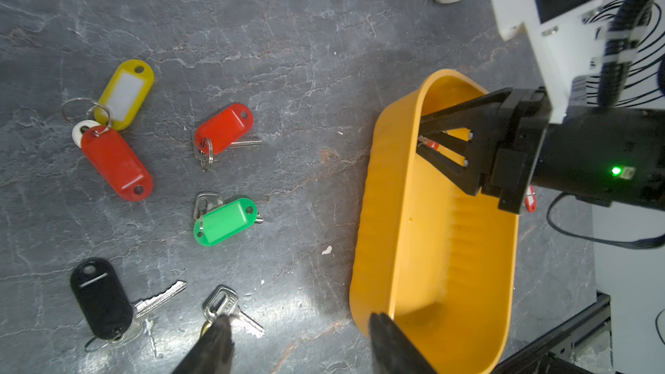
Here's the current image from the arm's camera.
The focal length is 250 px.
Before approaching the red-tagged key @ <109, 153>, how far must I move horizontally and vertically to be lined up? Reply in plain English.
11.8 centimeters left and 3.2 centimeters up should do it.
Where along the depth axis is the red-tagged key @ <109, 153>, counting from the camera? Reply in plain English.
The depth is 15.6 centimeters.
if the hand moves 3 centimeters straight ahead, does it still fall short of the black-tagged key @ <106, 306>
yes
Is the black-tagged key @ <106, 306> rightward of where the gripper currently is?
no
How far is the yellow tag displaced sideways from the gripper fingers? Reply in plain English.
Looks like 11.0 centimeters left.
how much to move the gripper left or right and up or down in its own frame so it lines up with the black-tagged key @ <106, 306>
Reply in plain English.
The sideways and vertical offset from the gripper's axis to the black-tagged key @ <106, 306> is 12.2 centimeters left and 4.9 centimeters down.
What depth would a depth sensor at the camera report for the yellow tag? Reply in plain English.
The yellow tag sits about 16.4 centimeters away.
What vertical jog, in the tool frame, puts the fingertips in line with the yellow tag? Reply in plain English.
Roughly 6.7 centimeters up.
